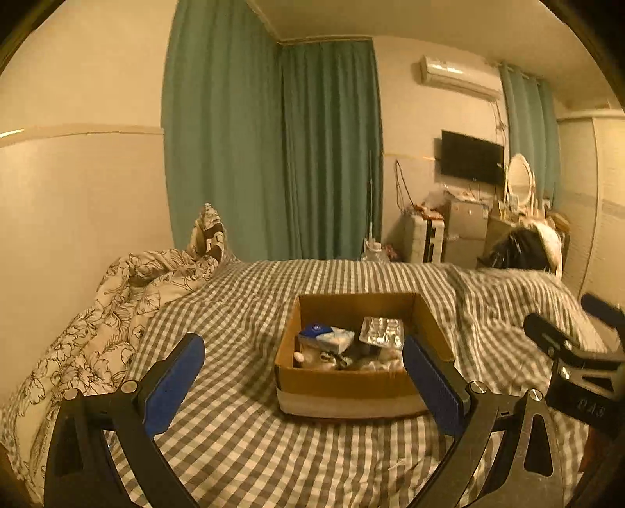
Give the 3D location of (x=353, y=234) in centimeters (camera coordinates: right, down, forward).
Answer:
(50.6, -33.0, 235.8)

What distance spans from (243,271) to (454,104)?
2.46 metres

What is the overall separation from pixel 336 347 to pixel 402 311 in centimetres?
15.6

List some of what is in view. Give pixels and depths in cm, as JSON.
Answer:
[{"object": "blue-and-white pack", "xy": [324, 334], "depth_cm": 35.1}, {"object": "open cardboard box", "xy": [352, 385], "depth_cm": 23.9}, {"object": "crumpled floral duvet", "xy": [117, 297], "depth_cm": 44.7}]

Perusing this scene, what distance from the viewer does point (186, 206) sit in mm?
889

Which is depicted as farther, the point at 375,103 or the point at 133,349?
the point at 375,103

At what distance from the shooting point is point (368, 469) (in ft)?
0.66

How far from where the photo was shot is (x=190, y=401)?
0.773 feet

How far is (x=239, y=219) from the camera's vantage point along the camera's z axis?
4.532 feet

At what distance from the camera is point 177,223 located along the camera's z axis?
0.83 meters

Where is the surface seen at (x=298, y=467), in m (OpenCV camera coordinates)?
(-0.006, 0.224, 0.200)

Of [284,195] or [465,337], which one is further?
[284,195]

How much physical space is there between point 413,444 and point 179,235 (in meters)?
0.95

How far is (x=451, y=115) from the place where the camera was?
1.64 m

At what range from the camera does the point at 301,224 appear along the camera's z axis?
243.0 cm

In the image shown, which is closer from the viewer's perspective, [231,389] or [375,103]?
[231,389]

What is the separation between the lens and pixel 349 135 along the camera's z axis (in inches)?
79.85

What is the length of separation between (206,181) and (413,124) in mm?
1933
